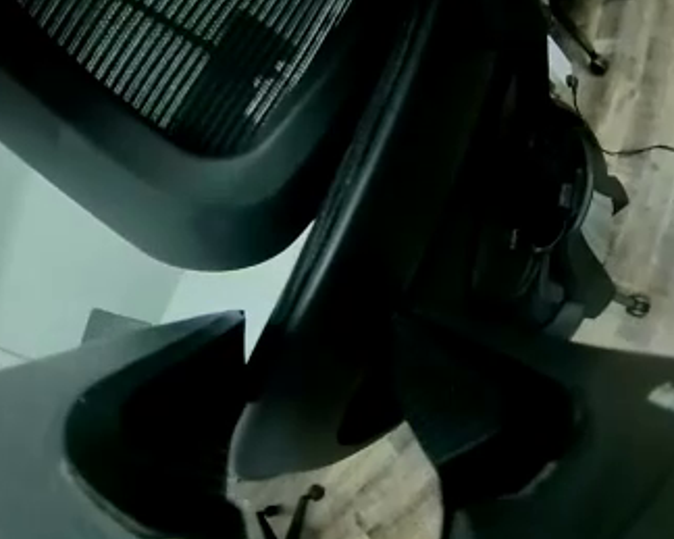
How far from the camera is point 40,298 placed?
1087 millimetres

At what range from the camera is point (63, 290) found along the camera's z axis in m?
1.120

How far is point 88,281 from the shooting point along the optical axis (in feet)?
3.792

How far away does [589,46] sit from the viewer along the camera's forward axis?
2.396ft

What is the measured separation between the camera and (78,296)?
1164 millimetres
